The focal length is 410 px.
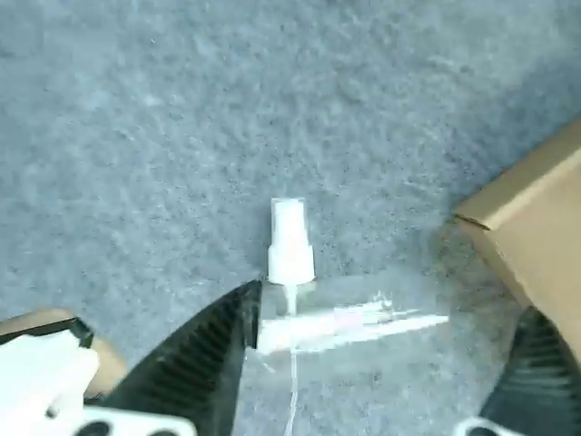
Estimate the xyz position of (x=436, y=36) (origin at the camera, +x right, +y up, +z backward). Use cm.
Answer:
(6.4, 8.5, -19.1)

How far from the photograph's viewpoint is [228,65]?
0.20 m

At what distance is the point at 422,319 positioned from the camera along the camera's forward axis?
0.697 ft

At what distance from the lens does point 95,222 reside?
0.22 m

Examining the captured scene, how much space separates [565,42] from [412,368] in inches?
6.87

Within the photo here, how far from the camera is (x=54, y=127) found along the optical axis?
8.34 inches

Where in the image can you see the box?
[536, 209]

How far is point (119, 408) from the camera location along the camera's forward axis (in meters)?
0.08

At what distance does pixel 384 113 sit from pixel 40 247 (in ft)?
0.64

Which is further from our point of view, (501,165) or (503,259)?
(501,165)

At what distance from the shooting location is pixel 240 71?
0.656 ft

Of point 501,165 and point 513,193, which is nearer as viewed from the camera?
point 513,193

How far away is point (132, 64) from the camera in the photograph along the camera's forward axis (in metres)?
0.20

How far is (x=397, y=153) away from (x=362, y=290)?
71mm

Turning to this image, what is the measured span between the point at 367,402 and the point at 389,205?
0.352 feet

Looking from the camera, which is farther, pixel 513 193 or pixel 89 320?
pixel 89 320

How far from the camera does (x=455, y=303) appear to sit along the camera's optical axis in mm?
210

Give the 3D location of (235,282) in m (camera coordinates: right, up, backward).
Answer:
(-0.034, -0.034, -0.217)
